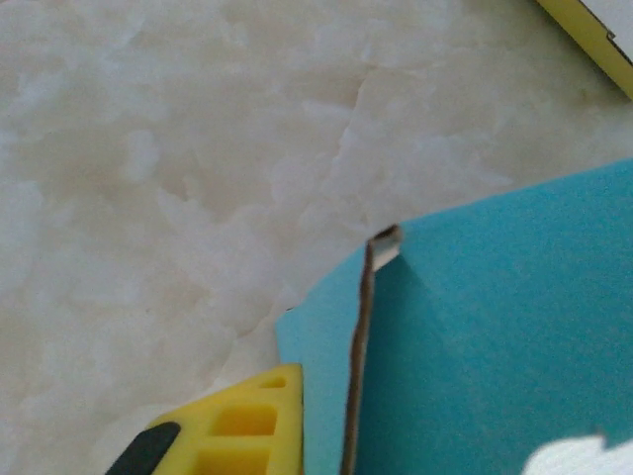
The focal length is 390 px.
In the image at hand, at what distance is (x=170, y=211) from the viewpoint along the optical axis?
0.17m

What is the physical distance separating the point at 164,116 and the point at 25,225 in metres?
0.07

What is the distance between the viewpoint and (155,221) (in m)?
0.17

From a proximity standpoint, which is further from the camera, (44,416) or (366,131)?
(366,131)

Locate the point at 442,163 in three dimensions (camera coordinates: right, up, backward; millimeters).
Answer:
(68, 39, -198)

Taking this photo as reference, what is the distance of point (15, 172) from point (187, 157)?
0.233 ft

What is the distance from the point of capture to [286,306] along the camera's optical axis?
0.543ft

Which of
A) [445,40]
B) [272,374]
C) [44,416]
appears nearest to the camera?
[272,374]

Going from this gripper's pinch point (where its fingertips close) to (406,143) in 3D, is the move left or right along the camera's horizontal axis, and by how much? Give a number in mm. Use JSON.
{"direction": "right", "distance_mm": 48}

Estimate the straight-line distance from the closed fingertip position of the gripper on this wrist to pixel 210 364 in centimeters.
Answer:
7.4

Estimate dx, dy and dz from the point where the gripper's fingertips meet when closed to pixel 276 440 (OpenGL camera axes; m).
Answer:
(-0.006, 0.004, 0.034)

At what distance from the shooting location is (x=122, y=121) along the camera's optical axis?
0.18 metres

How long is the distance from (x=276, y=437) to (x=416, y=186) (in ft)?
0.51

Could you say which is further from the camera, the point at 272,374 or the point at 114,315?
the point at 114,315

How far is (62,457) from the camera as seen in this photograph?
13.8 cm

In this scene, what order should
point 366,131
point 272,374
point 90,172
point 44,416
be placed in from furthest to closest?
1. point 366,131
2. point 90,172
3. point 44,416
4. point 272,374

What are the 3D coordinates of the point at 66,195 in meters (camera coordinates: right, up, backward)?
(-0.103, 0.019, -0.164)

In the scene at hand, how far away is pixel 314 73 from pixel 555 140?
13.8 centimetres

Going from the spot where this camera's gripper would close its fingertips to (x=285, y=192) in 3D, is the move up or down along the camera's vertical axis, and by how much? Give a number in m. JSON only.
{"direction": "up", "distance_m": 0.056}

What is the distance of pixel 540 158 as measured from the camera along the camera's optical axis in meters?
0.21

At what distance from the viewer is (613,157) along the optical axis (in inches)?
8.53

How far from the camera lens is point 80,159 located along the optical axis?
16.9 centimetres

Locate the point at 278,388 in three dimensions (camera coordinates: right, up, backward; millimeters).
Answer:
(-6, -29, -77)

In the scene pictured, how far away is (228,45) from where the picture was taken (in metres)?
0.20

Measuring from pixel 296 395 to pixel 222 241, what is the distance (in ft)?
0.34

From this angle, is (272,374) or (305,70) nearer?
(272,374)

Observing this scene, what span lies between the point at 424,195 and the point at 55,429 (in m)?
0.18
